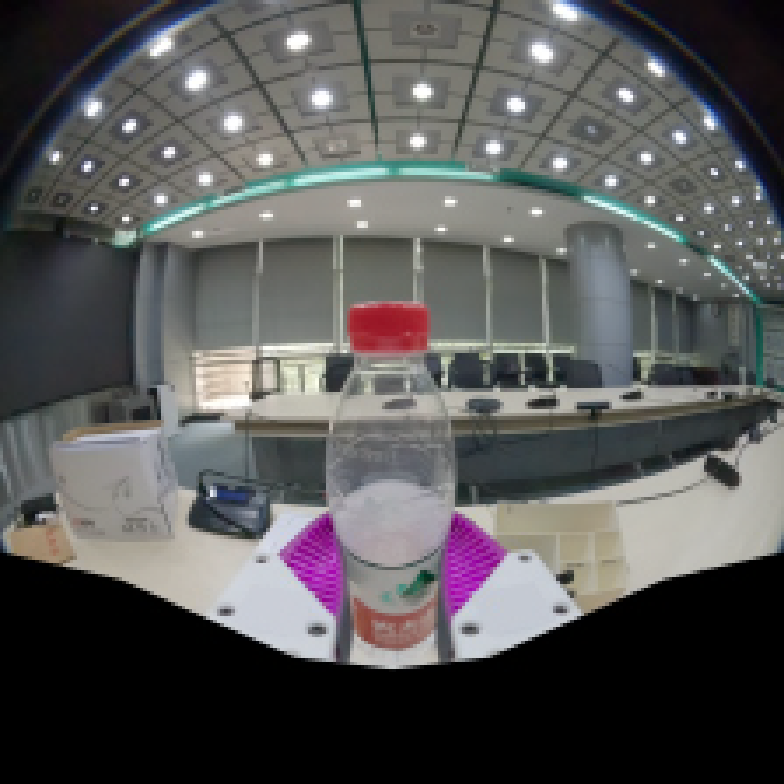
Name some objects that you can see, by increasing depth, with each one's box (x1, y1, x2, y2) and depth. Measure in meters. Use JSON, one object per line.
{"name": "black office chair", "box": [567, 360, 602, 388], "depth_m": 2.996}
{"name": "black office chair", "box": [322, 354, 354, 392], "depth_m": 4.510}
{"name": "black office chair", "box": [448, 354, 494, 388], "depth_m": 4.677}
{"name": "black office chair", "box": [248, 357, 280, 402], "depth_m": 4.765}
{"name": "black office chair", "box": [424, 354, 444, 388], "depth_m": 4.845}
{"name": "black office chair", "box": [494, 354, 525, 388], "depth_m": 4.901}
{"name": "black office chair", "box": [553, 354, 570, 385], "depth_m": 5.229}
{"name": "black office chair", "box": [525, 354, 550, 385], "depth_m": 5.309}

